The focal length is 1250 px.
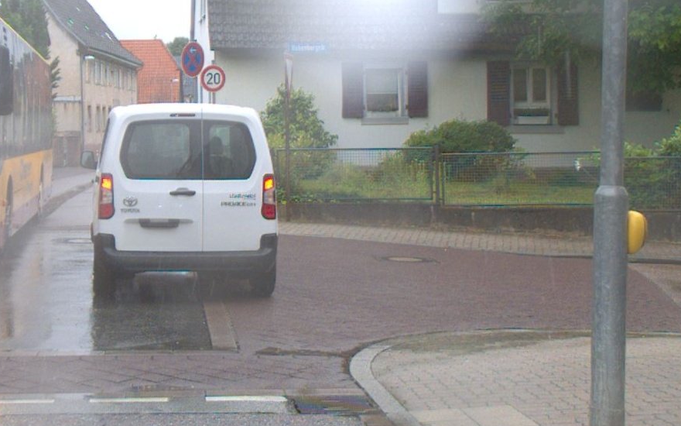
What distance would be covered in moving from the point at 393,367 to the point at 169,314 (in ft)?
10.2

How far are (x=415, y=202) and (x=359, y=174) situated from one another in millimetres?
4102

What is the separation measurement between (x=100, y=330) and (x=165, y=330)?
83 cm

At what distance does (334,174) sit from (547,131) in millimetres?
8370

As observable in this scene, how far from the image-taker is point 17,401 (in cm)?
760

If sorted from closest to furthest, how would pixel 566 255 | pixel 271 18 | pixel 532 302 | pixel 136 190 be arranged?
1. pixel 136 190
2. pixel 532 302
3. pixel 566 255
4. pixel 271 18

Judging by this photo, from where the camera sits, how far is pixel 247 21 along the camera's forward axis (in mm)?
29865

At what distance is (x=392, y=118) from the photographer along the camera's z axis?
99.0ft

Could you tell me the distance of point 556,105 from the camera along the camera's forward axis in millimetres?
30761

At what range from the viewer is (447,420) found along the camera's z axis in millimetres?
7137

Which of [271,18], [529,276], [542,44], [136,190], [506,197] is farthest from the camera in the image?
[271,18]

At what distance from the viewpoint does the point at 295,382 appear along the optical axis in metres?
8.27

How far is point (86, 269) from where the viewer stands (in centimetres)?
1136

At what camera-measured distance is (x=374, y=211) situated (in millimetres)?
20270

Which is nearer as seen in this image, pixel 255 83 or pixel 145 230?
pixel 145 230

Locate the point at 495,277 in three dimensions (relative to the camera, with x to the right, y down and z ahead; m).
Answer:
(1.73, 0.69, 14.48)

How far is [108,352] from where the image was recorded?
921cm

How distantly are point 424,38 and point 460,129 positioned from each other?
3463mm

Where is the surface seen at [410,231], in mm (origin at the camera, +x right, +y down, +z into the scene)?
(1046, 263, 19226)

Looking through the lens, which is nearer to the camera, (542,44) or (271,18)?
(542,44)

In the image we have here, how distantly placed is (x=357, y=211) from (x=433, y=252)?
336 cm

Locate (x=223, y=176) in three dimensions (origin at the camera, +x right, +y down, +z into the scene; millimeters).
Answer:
(-1093, -322, 11604)

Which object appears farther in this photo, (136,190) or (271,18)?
(271,18)
